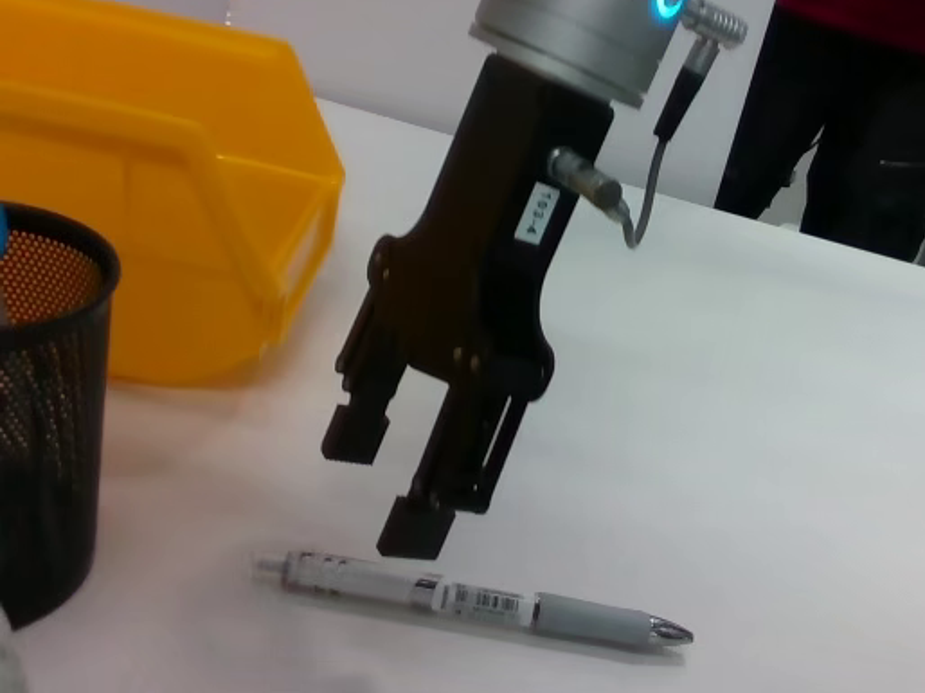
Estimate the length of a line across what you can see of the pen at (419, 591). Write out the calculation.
Actual span ≈ 15.0 cm
Edge pixels: (255, 563), (693, 640)
Span in the image = sqrt((693 - 255)^2 + (640 - 563)^2) = 445 px
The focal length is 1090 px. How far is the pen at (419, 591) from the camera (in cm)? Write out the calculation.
Distance from the camera = focal length * actual span / span in the image = 1090 * 15.0 / 445 = 36.7 cm
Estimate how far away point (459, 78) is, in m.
0.858
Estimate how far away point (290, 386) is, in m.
0.476
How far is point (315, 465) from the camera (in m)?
0.430
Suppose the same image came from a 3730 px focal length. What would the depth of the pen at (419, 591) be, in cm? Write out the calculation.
Distance from the camera = focal length * actual span / span in the image = 3730 * 15.0 / 445 = 125.7 cm
